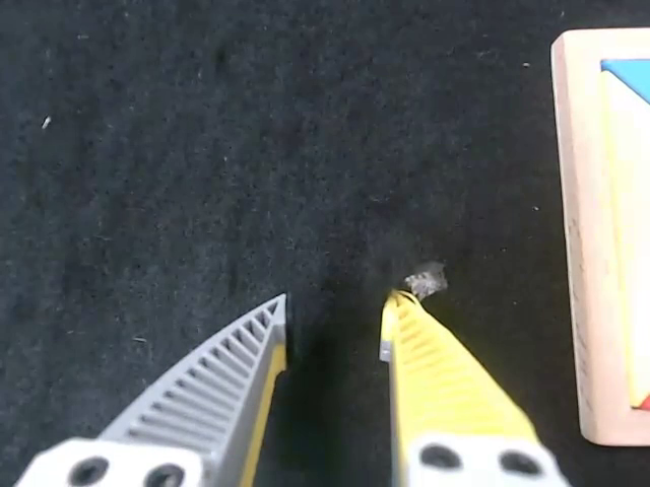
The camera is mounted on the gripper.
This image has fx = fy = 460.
In this image, the depth of the spot at pixel 263,178 is roughly 14.3 cm.
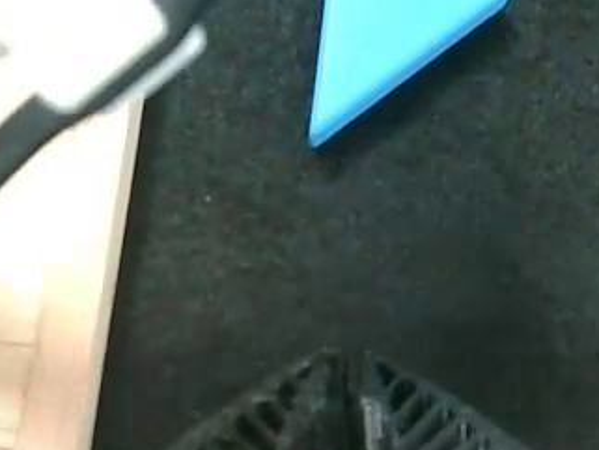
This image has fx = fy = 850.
In this image, the depth of the spot at pixel 519,279 is roughly 15.3 cm.
